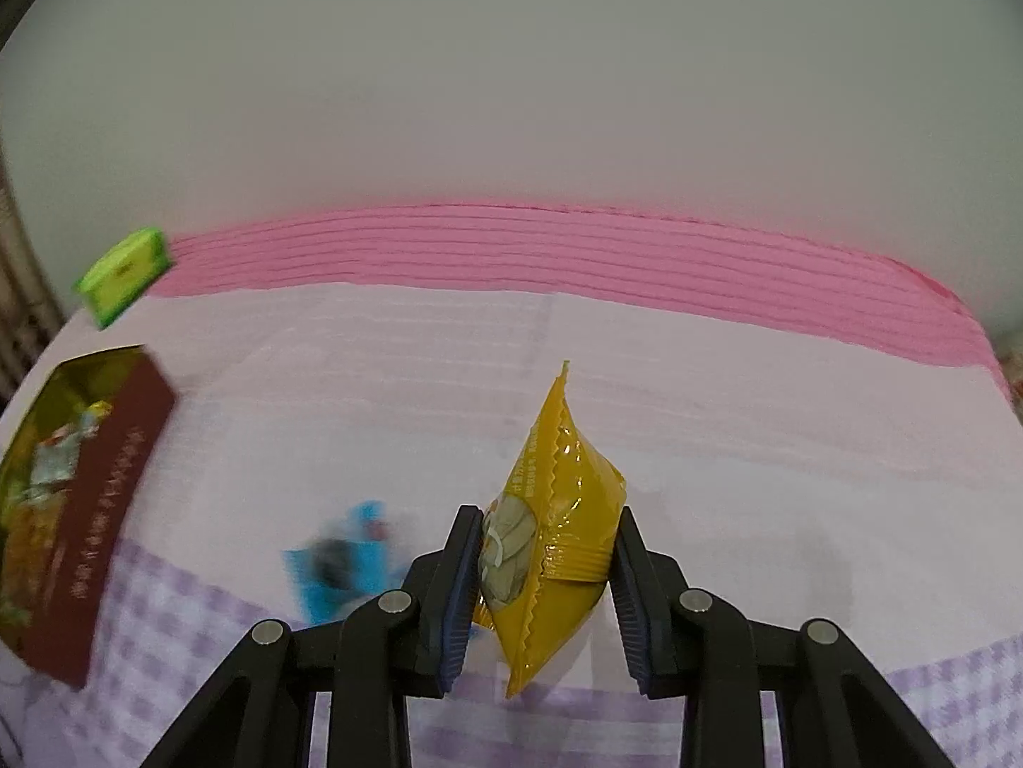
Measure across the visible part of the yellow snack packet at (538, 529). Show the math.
Physical size ≈ 3.0 cm
Edge pixels: (485, 517), (613, 547)
Size in pixels = √((613 − 485)² + (547 − 517)²) = 131 px
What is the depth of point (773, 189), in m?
0.347
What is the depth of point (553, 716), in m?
0.134
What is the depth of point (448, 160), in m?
0.371
